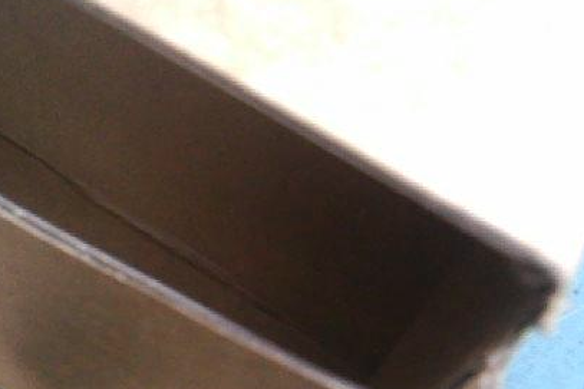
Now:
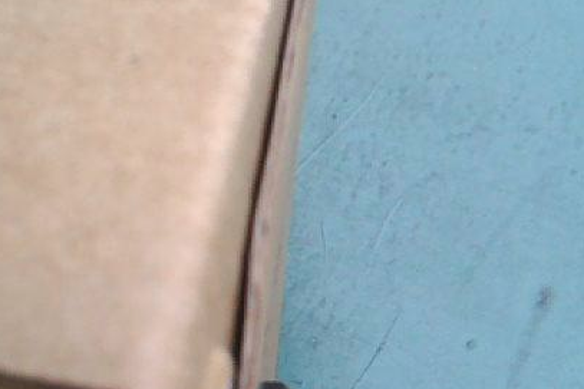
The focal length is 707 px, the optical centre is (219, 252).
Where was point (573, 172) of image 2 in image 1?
out of view
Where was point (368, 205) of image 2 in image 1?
out of view
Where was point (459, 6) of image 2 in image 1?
out of view
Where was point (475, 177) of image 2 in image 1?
out of view
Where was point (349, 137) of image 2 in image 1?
out of view
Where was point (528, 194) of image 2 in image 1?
out of view
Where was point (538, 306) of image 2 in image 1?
out of view
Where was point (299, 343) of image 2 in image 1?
out of view
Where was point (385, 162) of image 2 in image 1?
out of view
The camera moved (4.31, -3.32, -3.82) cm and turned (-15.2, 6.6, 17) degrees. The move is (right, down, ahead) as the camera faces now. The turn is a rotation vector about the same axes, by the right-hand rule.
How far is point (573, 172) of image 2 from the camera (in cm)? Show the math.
Match in image 1: out of view, so can't triangulate
Depth ≈ 31.6 cm
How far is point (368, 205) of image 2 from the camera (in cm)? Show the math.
Match in image 1: out of view, so can't triangulate
Depth ≈ 31.4 cm
